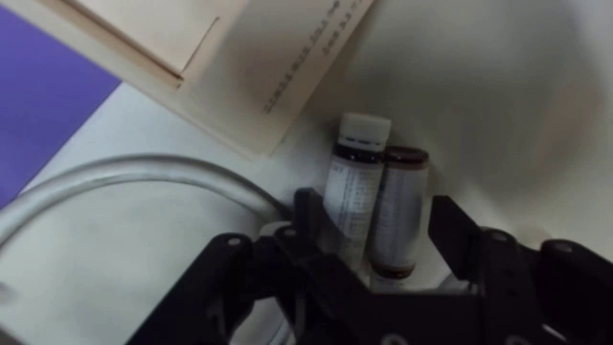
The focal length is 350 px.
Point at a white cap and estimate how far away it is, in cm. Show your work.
Pixel: (365, 128)
Endpoints: (340, 126), (388, 136)
Span in the image = sqrt((388 - 340)^2 + (136 - 126)^2) = 49 px
Physical span ≈ 2.1 cm
Distance = focal length * physical span / span in the image = 350 * 2.1 / 49 = 15.0 cm
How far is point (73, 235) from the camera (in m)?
0.134
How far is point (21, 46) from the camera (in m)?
0.111
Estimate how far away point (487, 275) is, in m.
0.094
